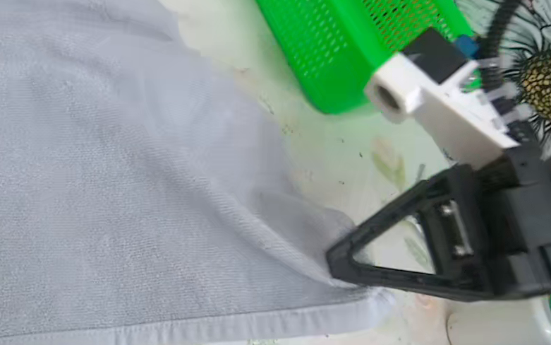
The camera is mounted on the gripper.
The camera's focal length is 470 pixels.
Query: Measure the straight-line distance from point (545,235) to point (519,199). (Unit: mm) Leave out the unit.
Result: 18
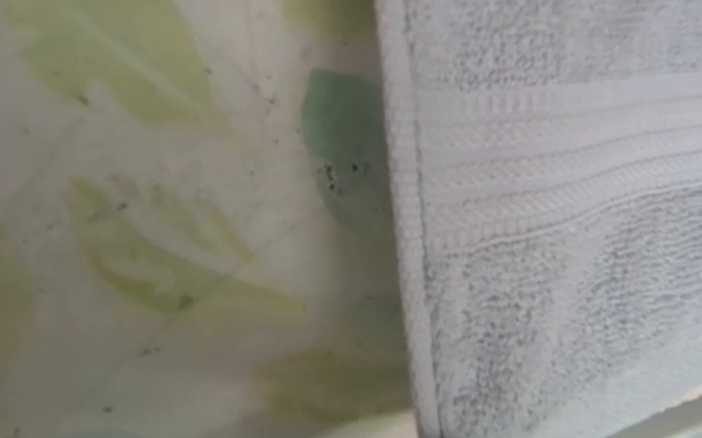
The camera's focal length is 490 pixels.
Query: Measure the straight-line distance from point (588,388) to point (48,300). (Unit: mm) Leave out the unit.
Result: 117
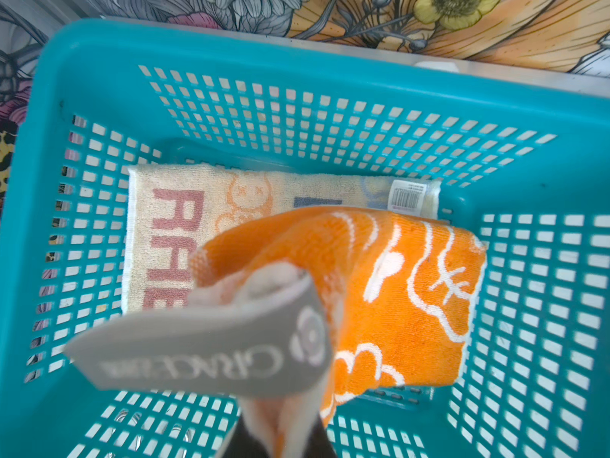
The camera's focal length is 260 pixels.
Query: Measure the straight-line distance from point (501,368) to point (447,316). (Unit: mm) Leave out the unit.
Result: 49
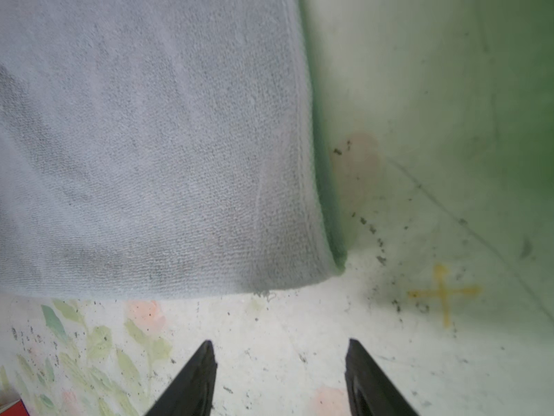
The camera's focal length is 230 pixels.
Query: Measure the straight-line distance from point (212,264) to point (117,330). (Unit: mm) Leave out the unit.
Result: 138
